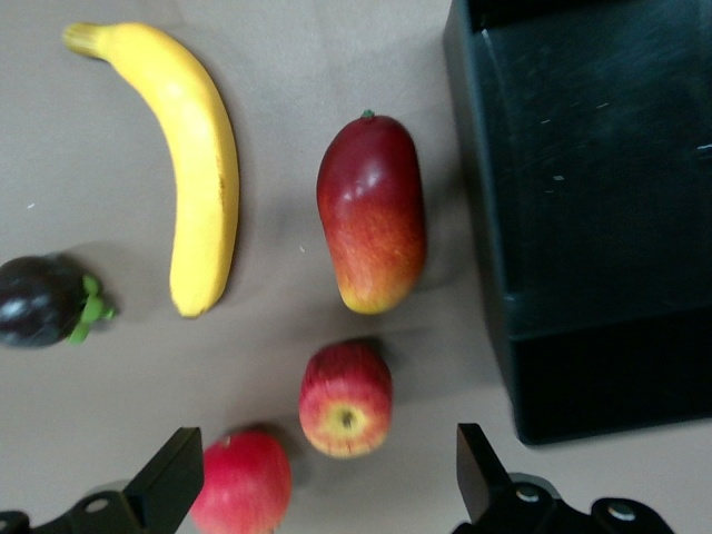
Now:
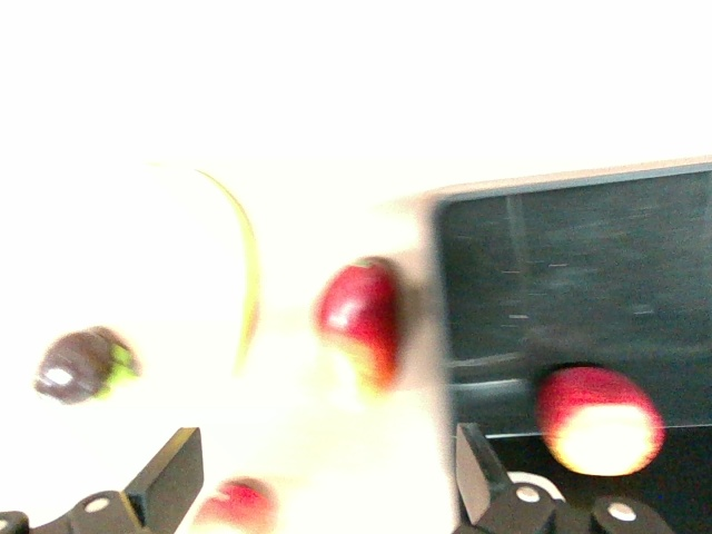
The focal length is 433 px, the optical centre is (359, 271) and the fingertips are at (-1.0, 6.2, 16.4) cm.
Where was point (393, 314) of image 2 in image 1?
[414, 177]
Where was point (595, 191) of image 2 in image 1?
[634, 7]
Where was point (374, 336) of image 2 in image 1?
[393, 206]
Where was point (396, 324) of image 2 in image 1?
[419, 191]
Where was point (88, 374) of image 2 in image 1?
[49, 305]
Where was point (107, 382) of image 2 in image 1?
[75, 314]
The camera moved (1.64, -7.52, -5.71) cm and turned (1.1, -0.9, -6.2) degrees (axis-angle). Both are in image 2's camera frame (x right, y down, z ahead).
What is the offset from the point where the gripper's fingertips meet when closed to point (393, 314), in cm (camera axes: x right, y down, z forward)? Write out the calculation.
Match in image 1: (414, 177)
Lens distortion: small
With the camera's turn undone = (414, 177) rotated by (-1.1, 0.9, 6.2) degrees = (430, 192)
Parallax in y = 192 - 314 = -122 px
Pixels from centre = 192 - 271 = -79 px
Depth = (focal length · move down - pixels from centre · move ahead) / parallax = (433 · (-7.52) - (-79) · (-5.71)) / (-122) = (-3256.16 - 451.09) / (-122) = -3707.25 / (-122) = 30.4 cm
Right of the camera = (x - centre x) · depth / focal length = (393 - 359) · 30.4 / 433 = 2.4 cm
Down from the camera = (y - centre y) · depth / focal length = (314 - 271) · 30.4 / 433 = 3.0 cm
From the fingertips = (right, down, depth) - fingertips = (2.4, 3.0, 30.4) - (-1.0, 6.2, 16.4) = (3.4, -3.2, 14.0) cm
Would the fingertips close on that exact spot? no
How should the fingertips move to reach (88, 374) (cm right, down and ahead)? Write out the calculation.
Match in image 1: (49, 305)
Lens distortion: small
With the camera's turn undone = (49, 305) rotated by (-1.1, 0.9, 6.2) degrees = (57, 280)
Parallax in y = 280 - 374 = -94 px
Pixels from centre = 280 - 271 = 9 px
Depth = (focal length · move down - pixels from centre · move ahead) / parallax = (433 · (-7.52) - 9 · (-5.71)) / (-94) = (-3256.16 - (-51.39)) / (-94) = -3204.77 / (-94) = 34.1 cm
Right of the camera ≈ -21.6 cm
Down from the camera ≈ 8.2 cm
From the fingertips = (right, down, depth) - fingertips = (-21.6, 8.2, 34.1) - (-1.0, 6.2, 16.4) = (-20.6, 2.0, 17.7) cm
Would the fingertips close on that exact spot? no
